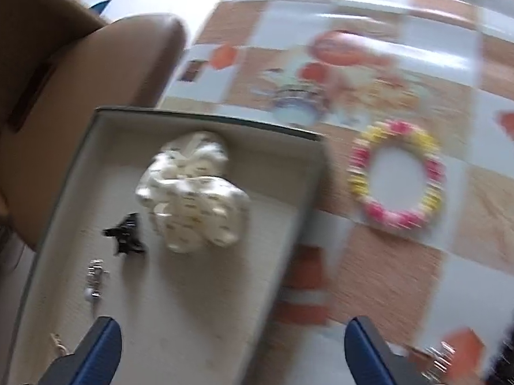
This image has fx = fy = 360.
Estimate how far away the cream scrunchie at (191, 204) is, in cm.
23.7
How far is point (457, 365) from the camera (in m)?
0.17
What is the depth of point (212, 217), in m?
0.22
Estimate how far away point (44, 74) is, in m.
0.65
